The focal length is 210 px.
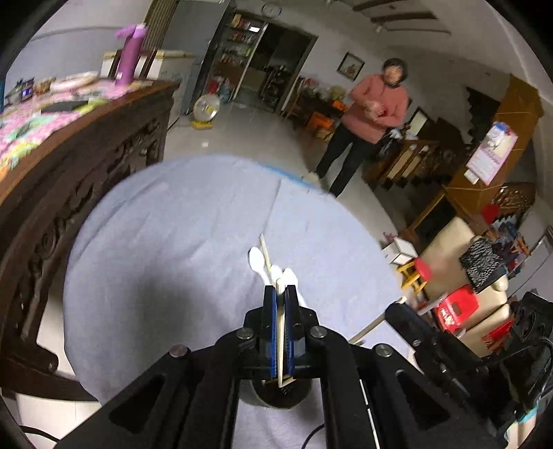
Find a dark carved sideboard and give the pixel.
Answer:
(86,173)

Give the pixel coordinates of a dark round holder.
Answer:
(277, 397)

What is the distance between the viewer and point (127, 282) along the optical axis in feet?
0.969

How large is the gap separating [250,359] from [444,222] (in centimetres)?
261.4

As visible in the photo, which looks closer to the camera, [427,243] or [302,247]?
[302,247]

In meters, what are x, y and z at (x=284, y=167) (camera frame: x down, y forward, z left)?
(-0.780, 2.286, -0.090)

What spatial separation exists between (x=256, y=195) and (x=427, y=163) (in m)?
3.555

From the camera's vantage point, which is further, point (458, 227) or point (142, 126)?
point (458, 227)

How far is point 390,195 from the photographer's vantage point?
2818 millimetres

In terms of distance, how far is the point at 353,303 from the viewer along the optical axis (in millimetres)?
469

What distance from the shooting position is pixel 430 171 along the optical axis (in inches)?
111.34

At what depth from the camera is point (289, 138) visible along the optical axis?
121.93 inches

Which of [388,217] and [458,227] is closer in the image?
[458,227]

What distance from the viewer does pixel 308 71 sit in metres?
3.378

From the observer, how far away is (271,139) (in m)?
2.744

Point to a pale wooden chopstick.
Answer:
[282, 332]

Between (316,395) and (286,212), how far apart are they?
1.543 feet

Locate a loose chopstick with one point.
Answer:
(265, 249)

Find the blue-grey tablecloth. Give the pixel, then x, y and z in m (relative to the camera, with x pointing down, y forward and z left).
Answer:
(173, 242), at (0.010, 0.391, 0.206)

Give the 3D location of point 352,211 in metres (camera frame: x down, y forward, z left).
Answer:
(-0.286, 2.231, -0.842)

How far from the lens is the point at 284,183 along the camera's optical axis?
715 millimetres

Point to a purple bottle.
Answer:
(130, 59)

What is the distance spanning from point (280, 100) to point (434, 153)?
3243 millimetres
